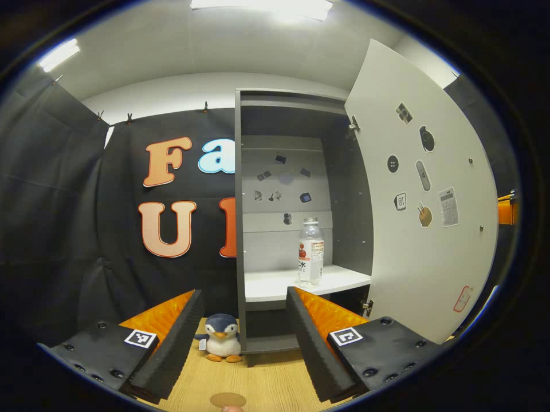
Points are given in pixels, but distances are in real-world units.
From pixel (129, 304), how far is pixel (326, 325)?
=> It's about 111 centimeters.
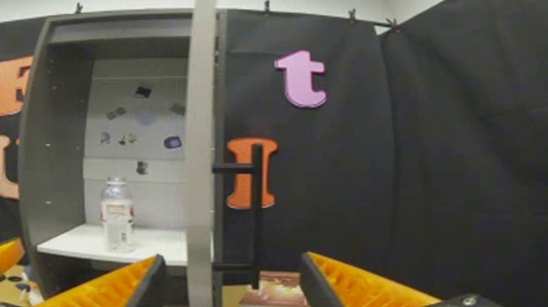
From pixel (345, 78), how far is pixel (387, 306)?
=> It's about 116 centimeters.
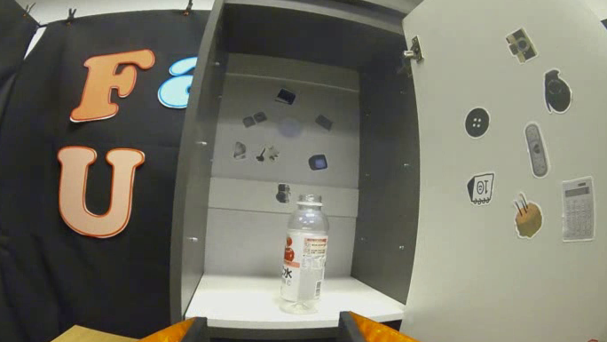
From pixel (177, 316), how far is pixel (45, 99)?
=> It's about 101 centimeters.
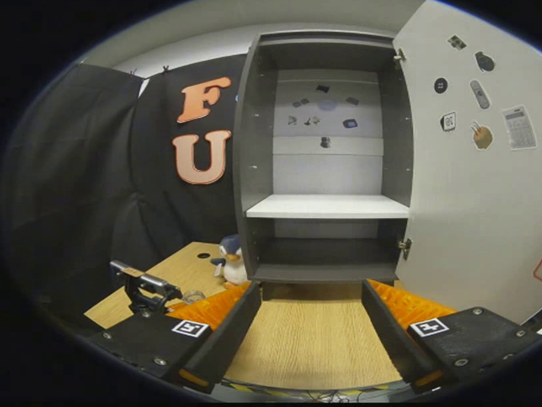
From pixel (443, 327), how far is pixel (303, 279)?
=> It's about 50 centimeters.
